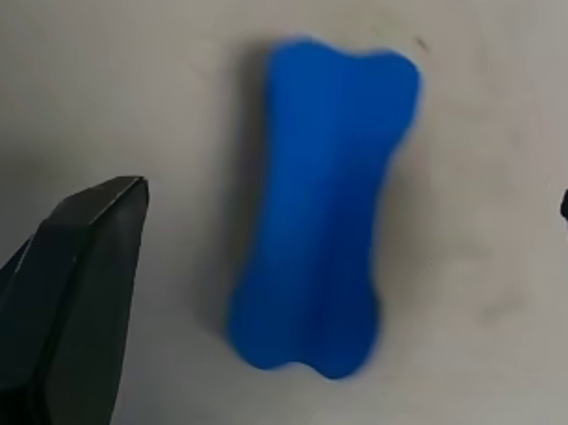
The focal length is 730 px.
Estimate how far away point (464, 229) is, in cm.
16.0
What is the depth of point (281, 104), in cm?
16.0
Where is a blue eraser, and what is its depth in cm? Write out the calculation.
Location: (323, 212)
Edge pixels: (301, 362), (343, 50)
Size in the image = √((343 - 301)² + (362 - 50)²) = 315 px
Actual size ≈ 6.8 cm
Distance from the camera = focal length × actual size / size in the image = 730 × 6.8 / 315 = 15.8 cm
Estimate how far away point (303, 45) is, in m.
0.16
